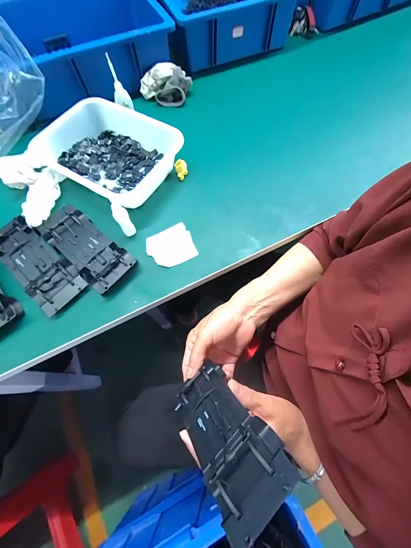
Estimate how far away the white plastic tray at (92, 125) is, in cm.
46.5
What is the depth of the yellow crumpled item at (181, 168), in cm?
47.5
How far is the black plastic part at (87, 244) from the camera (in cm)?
40.4
